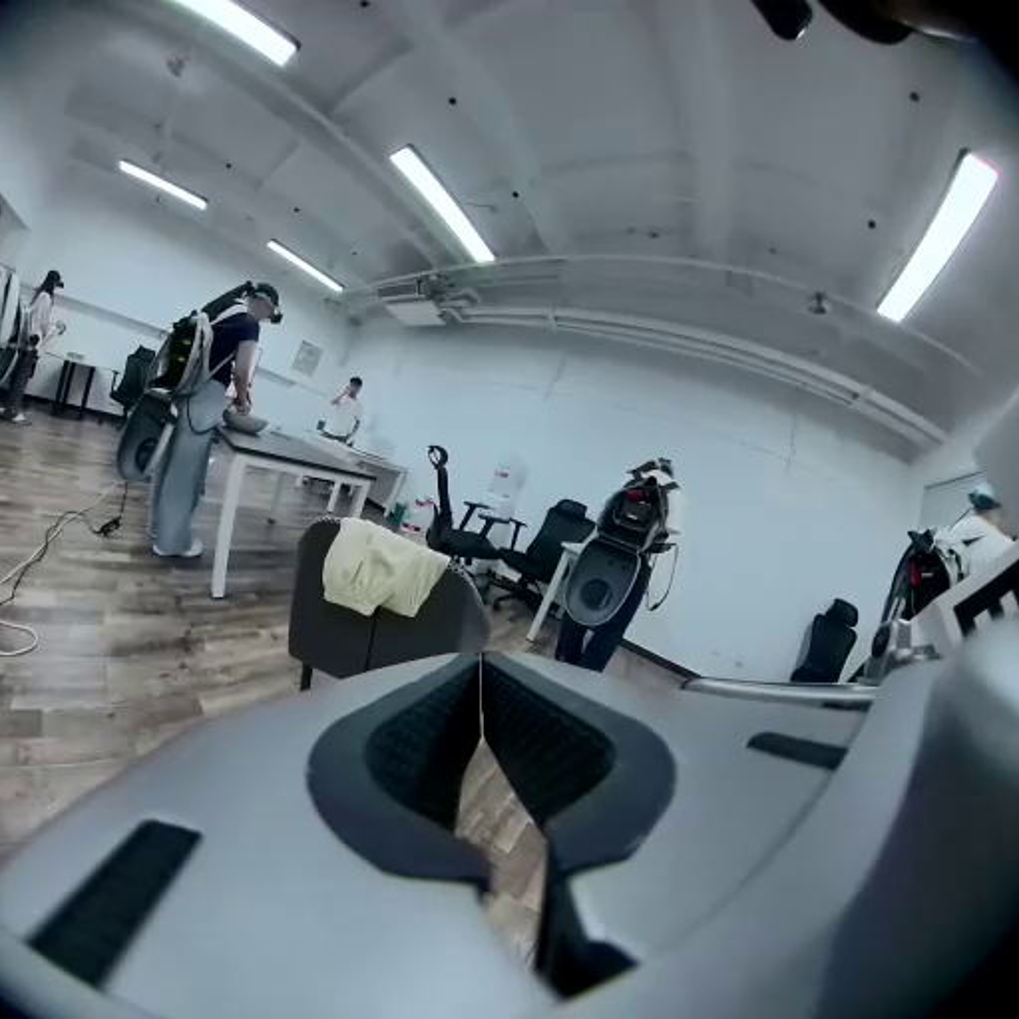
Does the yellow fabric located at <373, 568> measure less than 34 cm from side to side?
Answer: Yes
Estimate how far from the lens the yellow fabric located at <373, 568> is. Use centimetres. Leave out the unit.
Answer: 43.3
